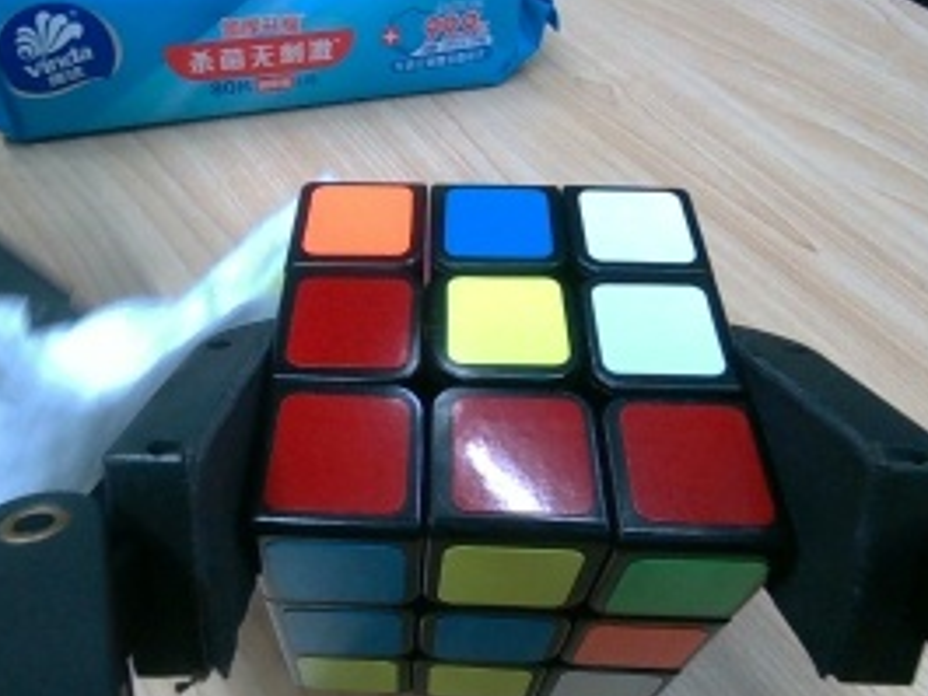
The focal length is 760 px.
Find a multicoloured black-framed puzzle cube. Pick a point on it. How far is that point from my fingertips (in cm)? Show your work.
Where the fingertips would meet: at (479, 404), depth ≈ 11.2 cm
Multicoloured black-framed puzzle cube: at (516, 508), depth ≈ 7.0 cm
Forward = object depth - fingertip depth = 7.0 - 11.2 = -4.2 cm
Right of the fingertips ≈ 0.0 cm
Down from the fingertips ≈ 0.7 cm
Straight-line distance = √(forward² + right² + down²) = √((-4.2)² + 0.0² + 0.7²) = 4.3 cm
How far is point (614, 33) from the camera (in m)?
0.32
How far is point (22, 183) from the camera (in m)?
0.24
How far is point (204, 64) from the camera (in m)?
0.24
